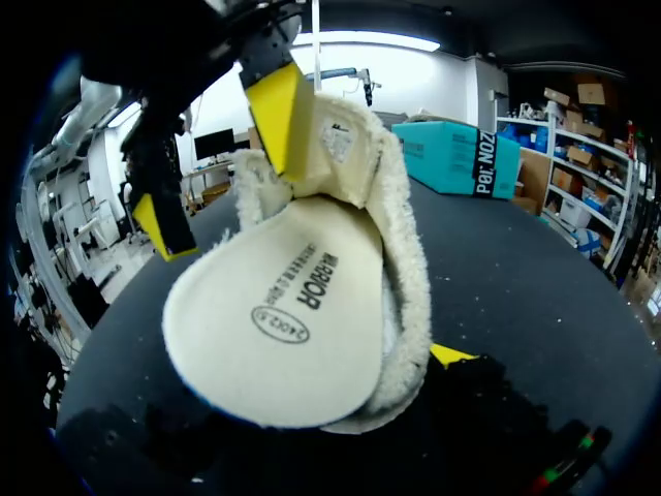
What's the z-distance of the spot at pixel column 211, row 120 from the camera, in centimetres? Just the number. 224.7
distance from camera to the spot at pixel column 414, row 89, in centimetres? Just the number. 246.2
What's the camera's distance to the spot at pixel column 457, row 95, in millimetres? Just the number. 2474
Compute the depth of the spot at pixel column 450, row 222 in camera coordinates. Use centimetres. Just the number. 26.4
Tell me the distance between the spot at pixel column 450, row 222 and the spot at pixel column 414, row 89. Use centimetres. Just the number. 361.9
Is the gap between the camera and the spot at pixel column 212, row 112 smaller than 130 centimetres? nope
